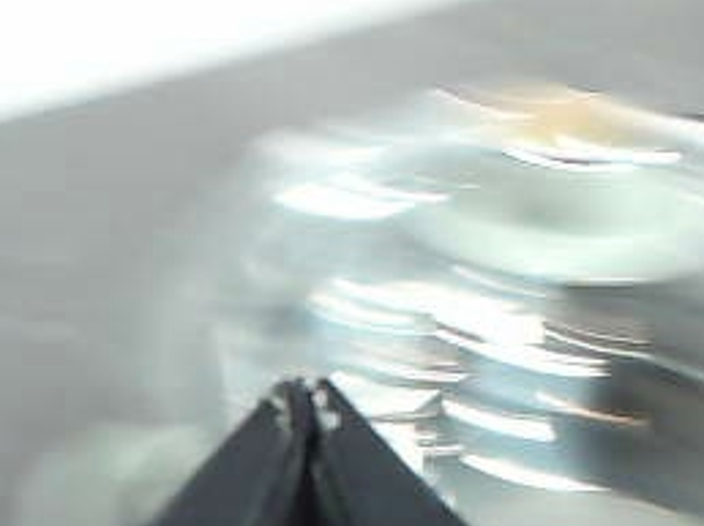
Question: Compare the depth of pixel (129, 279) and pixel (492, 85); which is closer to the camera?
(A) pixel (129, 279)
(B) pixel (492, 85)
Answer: A

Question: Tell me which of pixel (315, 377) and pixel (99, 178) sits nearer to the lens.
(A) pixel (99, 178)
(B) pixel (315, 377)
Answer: B

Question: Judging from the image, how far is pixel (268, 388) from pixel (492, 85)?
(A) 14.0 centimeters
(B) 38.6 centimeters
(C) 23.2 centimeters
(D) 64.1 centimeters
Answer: B

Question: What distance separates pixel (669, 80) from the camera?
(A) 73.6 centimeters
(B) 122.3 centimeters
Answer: A

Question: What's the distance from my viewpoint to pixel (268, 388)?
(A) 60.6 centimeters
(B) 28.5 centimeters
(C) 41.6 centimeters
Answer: C

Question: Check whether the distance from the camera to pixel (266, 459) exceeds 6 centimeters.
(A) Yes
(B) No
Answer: A

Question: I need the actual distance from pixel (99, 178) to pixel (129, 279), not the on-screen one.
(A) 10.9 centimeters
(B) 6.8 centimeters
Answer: A

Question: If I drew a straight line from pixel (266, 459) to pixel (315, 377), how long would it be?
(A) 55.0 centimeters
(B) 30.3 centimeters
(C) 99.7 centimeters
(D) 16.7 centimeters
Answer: B

